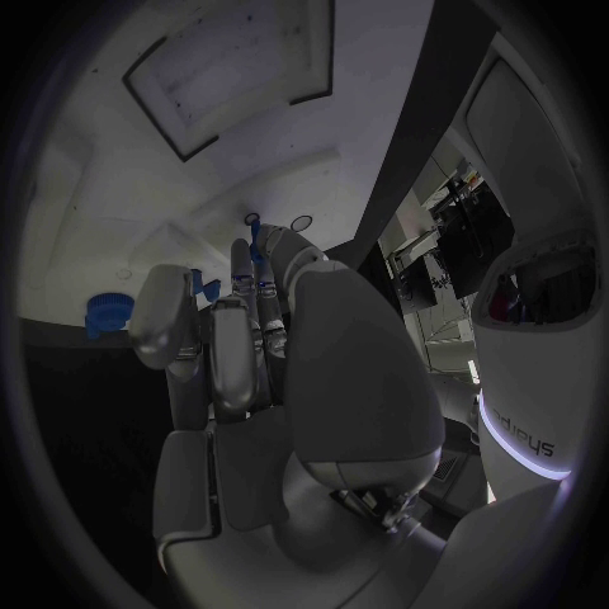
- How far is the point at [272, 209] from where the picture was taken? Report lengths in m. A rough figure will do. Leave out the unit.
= 0.13
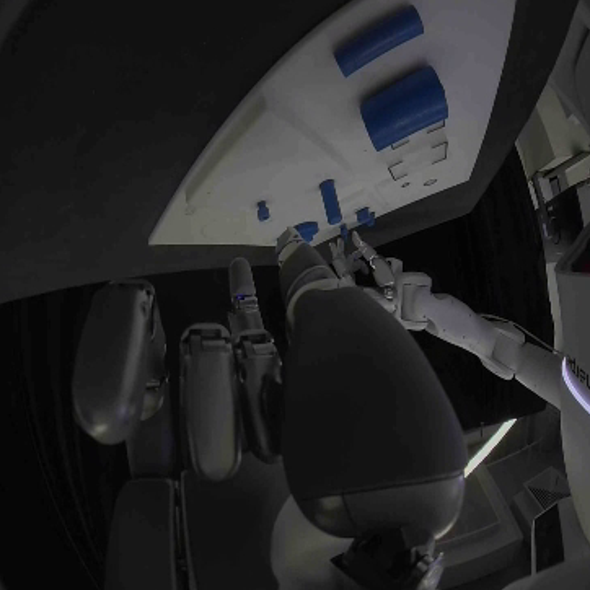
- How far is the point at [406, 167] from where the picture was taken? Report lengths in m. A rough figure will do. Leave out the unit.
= 0.21
